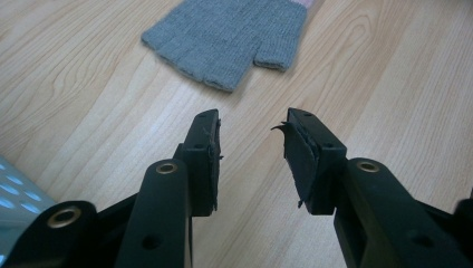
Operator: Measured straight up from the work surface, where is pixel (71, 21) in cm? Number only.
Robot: 0.0
